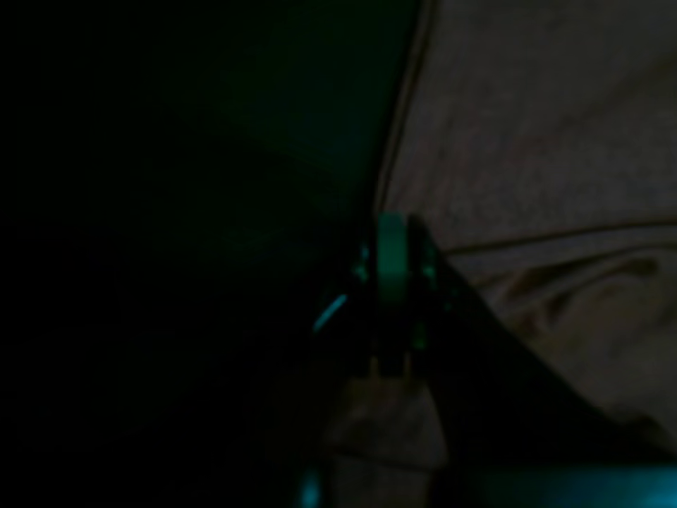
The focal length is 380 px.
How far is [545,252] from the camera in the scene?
0.14m

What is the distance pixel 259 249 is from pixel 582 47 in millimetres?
132

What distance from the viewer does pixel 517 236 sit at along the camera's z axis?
0.13 metres

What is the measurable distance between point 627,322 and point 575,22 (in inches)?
4.69

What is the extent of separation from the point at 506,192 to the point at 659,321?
96 millimetres

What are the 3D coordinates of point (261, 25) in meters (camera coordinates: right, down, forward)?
(-0.022, -0.066, 0.115)

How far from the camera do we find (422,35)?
0.12m

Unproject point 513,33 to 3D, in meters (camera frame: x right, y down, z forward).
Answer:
(0.058, -0.074, 0.122)

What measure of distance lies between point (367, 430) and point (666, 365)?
0.14m

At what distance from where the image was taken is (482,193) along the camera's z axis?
0.423ft

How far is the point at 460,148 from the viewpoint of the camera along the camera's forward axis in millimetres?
125

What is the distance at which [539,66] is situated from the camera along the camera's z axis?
0.409 ft

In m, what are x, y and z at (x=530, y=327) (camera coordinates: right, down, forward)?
(0.075, 0.029, 0.141)

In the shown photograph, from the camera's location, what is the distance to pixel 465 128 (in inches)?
4.91

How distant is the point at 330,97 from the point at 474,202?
0.06m

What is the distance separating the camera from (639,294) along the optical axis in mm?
146

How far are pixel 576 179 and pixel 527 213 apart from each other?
24 mm

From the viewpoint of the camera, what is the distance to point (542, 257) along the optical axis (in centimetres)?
13.6
